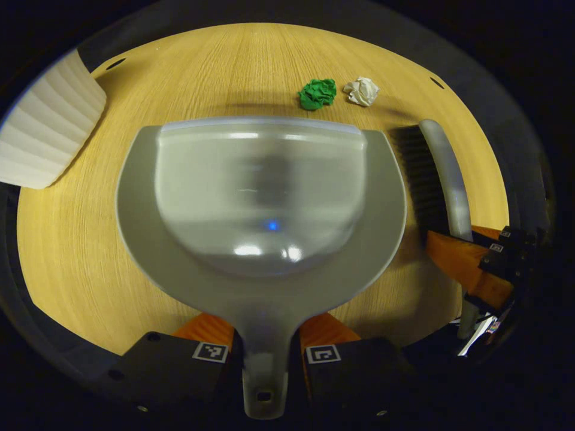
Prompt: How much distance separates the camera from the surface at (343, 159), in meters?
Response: 0.148 meters.

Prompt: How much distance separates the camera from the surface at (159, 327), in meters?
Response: 0.122 meters.

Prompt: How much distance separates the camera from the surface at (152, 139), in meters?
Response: 0.115 meters.

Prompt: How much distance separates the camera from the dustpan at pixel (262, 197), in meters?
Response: 0.138 meters.

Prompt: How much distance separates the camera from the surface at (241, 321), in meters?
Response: 0.085 meters.

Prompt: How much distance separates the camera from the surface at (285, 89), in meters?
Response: 0.163 meters.

